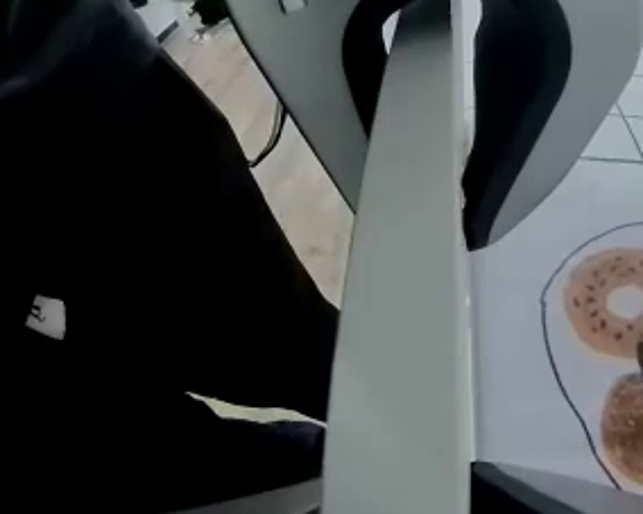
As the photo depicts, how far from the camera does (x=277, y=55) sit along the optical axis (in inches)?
3.31

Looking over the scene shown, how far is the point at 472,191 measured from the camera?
0.338 feet

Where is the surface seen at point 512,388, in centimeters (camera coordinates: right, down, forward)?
(7.5, 5.4, 11.6)

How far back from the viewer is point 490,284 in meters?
0.144

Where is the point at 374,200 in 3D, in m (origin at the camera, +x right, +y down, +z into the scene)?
(0.011, -0.012, 0.070)

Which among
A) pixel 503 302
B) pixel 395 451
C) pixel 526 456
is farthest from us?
pixel 503 302

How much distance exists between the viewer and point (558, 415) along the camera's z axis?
10.3cm

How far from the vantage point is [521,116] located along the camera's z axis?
0.257ft

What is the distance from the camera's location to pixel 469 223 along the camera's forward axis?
107 millimetres

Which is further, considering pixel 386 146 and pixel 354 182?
pixel 354 182

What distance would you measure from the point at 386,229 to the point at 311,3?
0.186 ft

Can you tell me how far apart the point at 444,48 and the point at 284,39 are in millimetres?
49

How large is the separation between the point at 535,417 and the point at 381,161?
0.114 metres

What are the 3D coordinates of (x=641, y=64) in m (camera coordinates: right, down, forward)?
(0.264, -0.188, 0.196)

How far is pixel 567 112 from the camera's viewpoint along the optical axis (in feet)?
0.236

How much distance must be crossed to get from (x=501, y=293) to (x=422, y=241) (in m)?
0.101

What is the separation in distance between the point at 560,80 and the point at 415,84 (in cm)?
3.9

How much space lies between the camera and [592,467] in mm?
87

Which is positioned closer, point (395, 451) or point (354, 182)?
point (395, 451)

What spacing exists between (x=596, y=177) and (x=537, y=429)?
0.149 m

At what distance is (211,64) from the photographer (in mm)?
2373

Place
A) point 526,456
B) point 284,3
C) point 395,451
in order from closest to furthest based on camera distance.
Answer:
point 395,451
point 284,3
point 526,456
